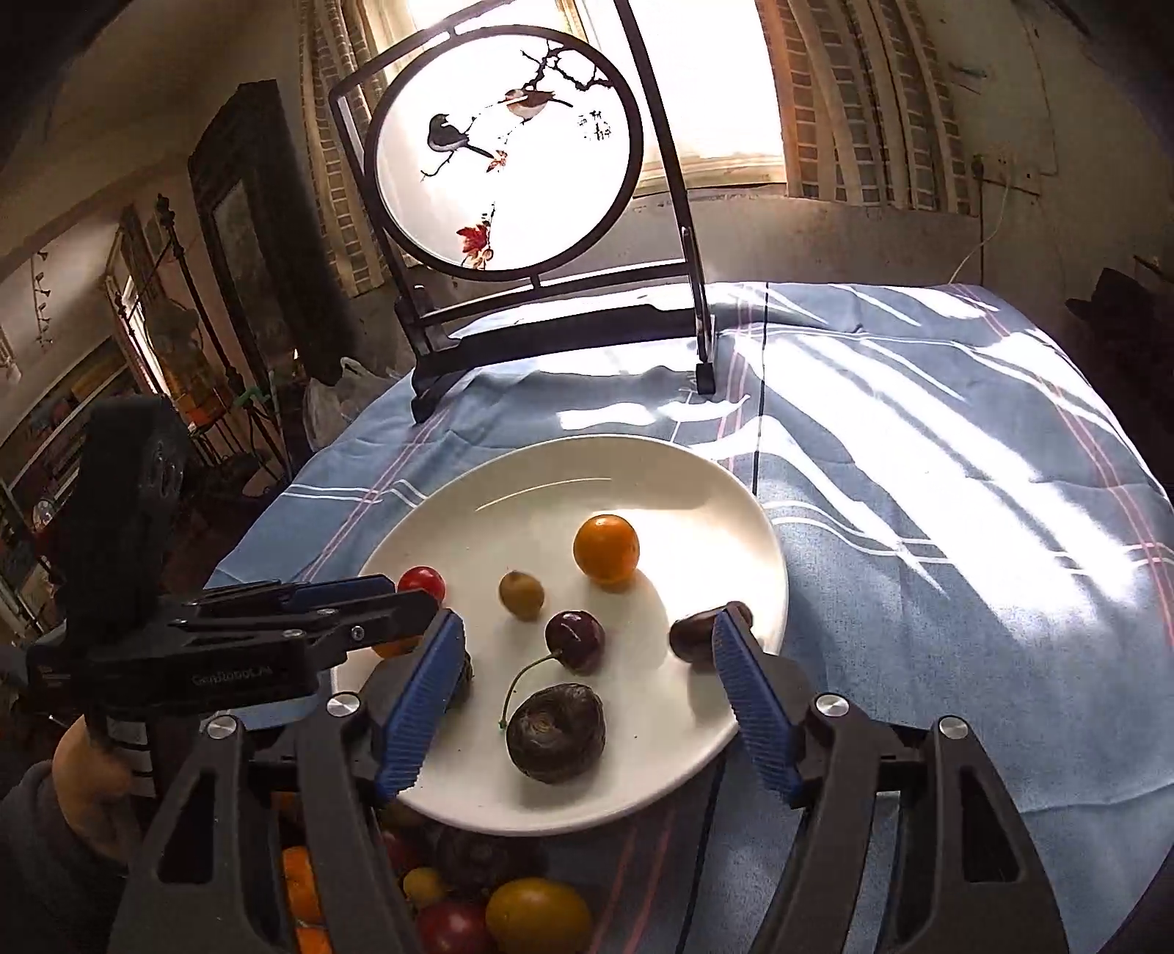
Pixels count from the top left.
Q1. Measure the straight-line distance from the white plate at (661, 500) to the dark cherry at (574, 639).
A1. About 4.5 inches

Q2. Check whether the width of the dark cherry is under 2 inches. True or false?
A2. True

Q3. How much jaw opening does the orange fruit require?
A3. About 1.4 inches

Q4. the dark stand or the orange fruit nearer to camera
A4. The orange fruit

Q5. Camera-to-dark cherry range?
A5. About 8.1 inches

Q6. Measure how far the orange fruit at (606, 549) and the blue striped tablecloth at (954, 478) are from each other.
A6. About 9.9 inches

